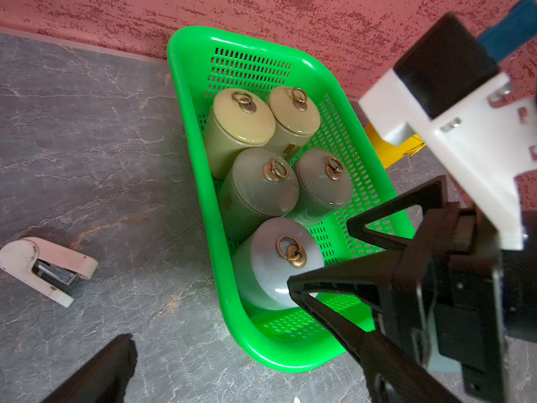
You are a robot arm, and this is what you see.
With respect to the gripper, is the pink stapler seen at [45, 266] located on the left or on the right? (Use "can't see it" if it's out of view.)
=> Left.
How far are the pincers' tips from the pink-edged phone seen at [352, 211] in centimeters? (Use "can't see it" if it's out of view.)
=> can't see it
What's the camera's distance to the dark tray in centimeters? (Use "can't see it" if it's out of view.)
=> can't see it
